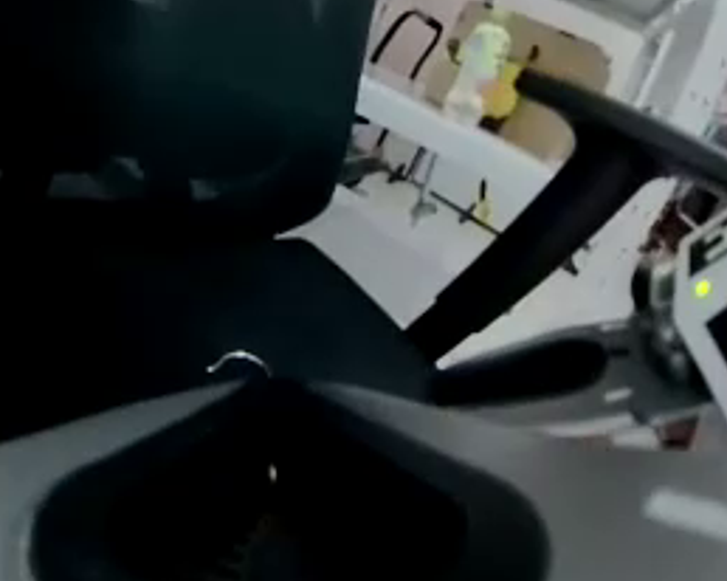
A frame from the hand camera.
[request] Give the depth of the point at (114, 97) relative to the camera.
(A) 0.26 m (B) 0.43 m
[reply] (A)
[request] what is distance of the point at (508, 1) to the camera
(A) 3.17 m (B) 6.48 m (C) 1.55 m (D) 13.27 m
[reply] (C)
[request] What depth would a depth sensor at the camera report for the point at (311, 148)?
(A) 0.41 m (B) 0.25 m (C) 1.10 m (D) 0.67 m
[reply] (A)
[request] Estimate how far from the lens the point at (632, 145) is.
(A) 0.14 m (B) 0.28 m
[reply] (B)
